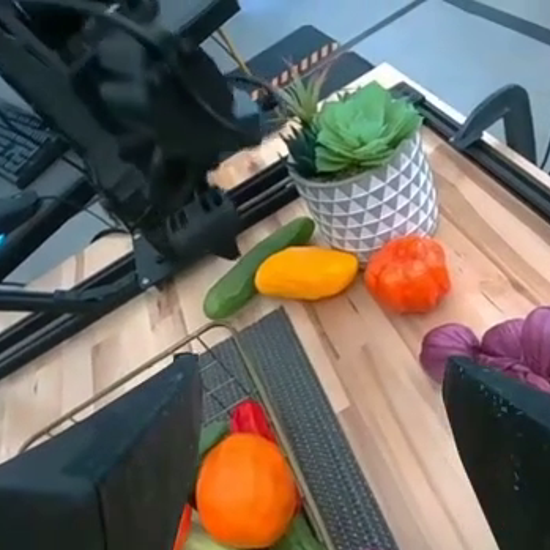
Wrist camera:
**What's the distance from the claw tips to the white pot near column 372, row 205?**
Approximately 15.1 inches

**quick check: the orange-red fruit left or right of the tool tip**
Right

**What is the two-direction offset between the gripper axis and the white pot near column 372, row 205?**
2.9 inches to the right / 1.6 inches down

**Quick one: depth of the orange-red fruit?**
Approximately 18.0 inches

